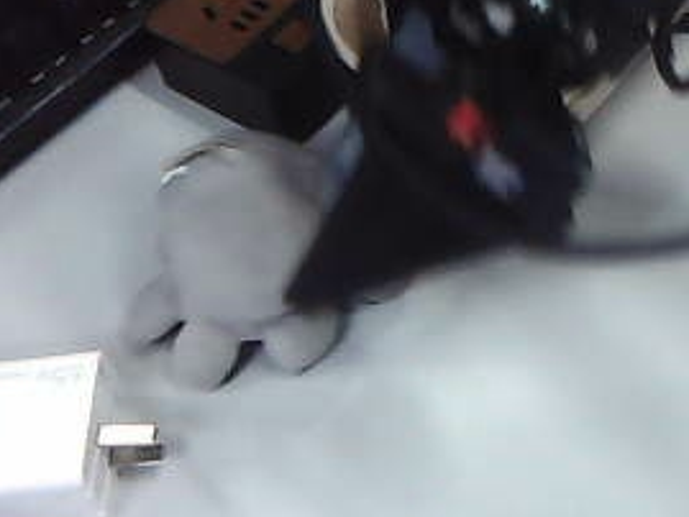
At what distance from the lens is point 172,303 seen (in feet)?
1.285

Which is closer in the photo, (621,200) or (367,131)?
(367,131)

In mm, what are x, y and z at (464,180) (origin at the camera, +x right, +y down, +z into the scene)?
(28, -18, 273)

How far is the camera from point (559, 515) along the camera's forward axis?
349 mm

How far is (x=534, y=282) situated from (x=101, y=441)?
14.5 centimetres

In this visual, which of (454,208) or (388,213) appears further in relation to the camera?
(388,213)

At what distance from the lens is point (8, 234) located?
1.453 feet

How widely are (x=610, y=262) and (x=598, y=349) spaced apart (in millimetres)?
35

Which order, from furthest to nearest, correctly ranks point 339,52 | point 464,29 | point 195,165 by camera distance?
point 339,52
point 195,165
point 464,29

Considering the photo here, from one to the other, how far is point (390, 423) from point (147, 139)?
0.519 feet

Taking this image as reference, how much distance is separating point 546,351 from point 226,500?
10.9 centimetres

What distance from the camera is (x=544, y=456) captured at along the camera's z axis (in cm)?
36.1

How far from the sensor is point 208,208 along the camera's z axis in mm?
365

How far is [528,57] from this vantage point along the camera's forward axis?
0.909ft

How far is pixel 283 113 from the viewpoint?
43.5cm

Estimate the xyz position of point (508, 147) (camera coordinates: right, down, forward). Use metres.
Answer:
(0.036, -0.025, 0.257)

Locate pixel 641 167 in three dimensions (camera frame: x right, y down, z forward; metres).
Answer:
(0.110, -0.033, 0.423)

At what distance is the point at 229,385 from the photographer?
1.288 feet

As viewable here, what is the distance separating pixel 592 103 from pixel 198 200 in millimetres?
144

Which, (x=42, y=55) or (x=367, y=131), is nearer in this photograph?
(x=367, y=131)

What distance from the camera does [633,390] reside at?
369 millimetres

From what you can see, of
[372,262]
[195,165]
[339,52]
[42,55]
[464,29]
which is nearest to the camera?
[464,29]

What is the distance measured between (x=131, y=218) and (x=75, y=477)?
0.120 meters
